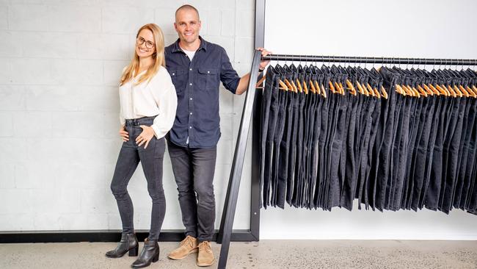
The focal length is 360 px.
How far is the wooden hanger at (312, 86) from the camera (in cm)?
220.5
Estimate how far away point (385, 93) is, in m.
2.213
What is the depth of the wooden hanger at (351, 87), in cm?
219.7
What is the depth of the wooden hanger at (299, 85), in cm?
220.1
